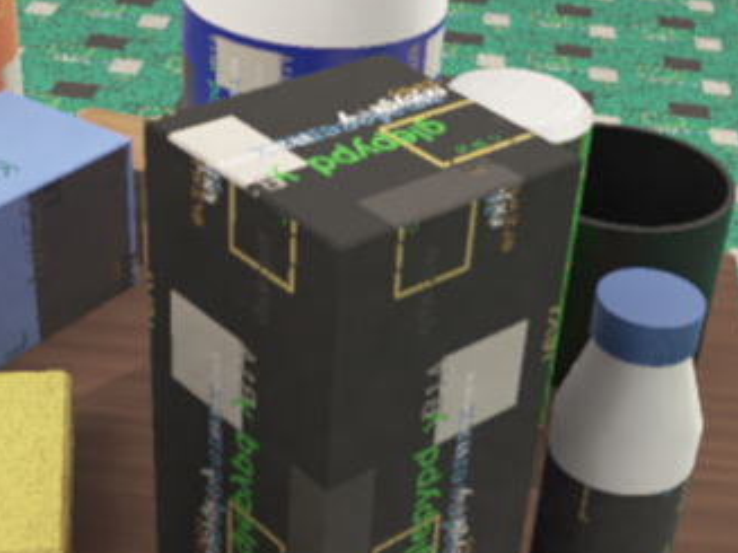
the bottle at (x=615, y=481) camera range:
41 cm
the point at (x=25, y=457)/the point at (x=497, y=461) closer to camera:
The point at (x=497, y=461)
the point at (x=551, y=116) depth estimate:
48 cm
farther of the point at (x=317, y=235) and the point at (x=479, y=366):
The point at (x=479, y=366)
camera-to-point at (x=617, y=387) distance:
40 cm
